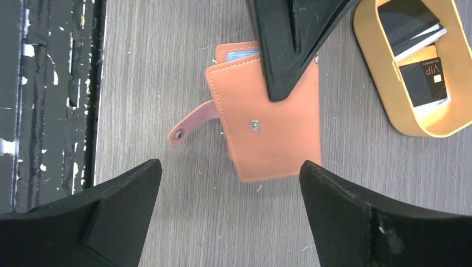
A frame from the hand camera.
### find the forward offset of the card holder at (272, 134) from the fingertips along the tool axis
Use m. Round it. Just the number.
0.04

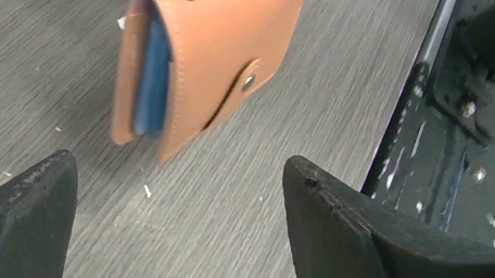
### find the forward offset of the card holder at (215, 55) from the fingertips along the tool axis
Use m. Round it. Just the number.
0.05

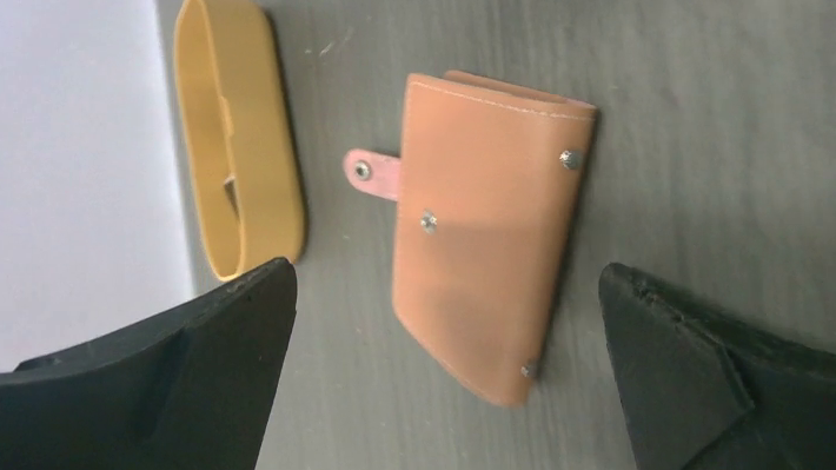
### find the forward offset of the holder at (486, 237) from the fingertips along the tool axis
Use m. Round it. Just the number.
0.02

